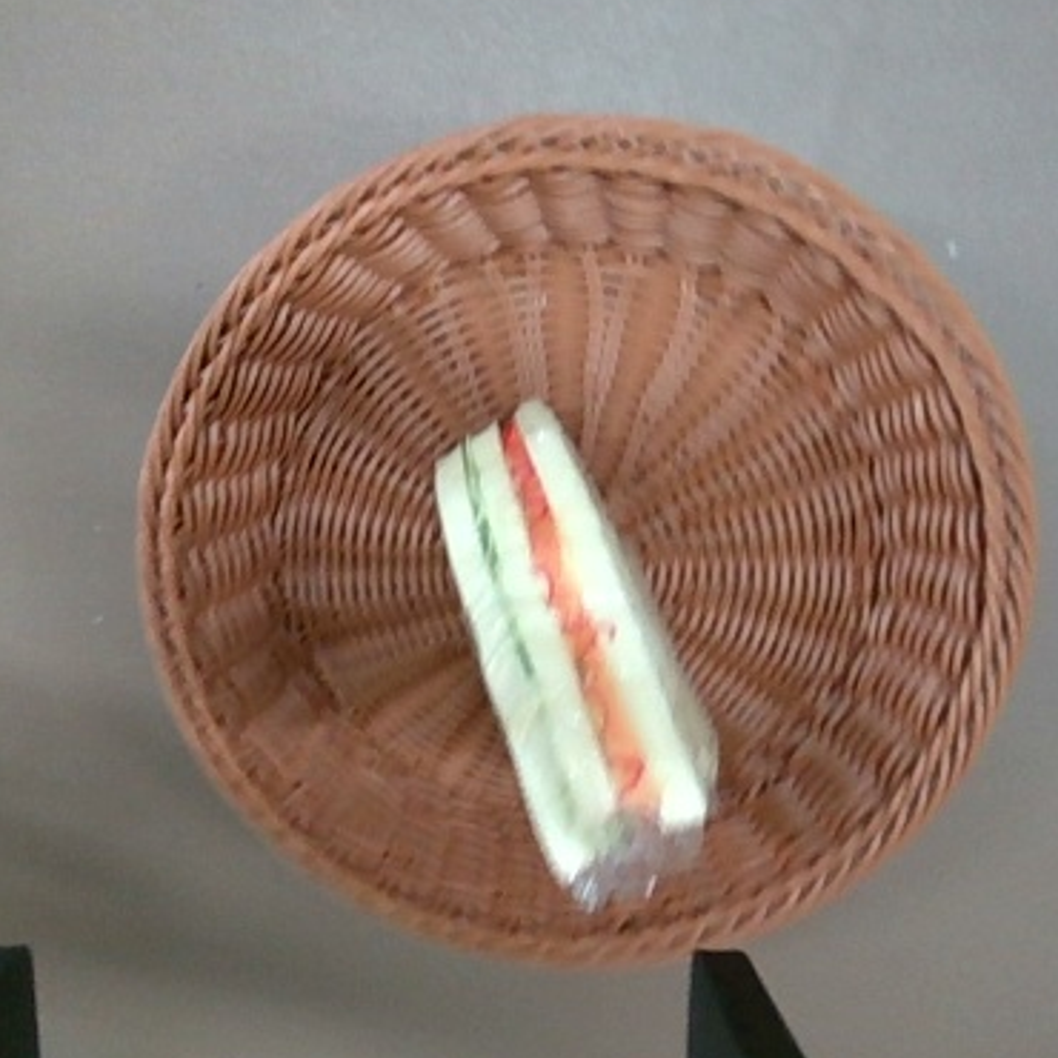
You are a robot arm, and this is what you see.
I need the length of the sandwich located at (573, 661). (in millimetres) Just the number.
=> 154
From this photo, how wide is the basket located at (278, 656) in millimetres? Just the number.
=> 288
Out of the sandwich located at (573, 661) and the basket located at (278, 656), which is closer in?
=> sandwich
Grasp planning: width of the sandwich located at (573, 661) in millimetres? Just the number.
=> 58
